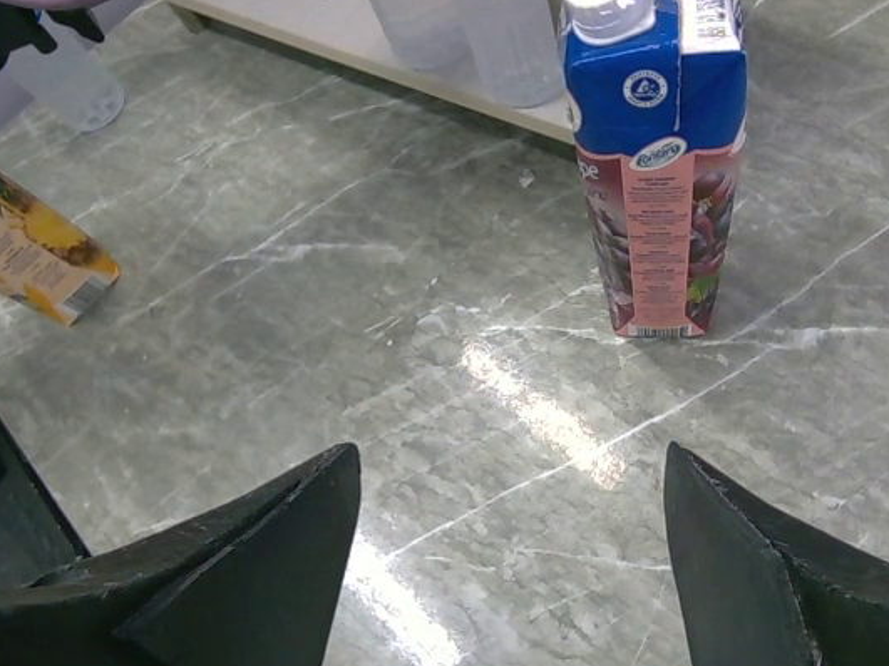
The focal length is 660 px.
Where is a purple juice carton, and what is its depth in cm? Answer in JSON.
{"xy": [655, 57], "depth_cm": 22.9}
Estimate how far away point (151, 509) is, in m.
0.47
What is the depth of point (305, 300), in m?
0.51
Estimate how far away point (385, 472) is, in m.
0.44
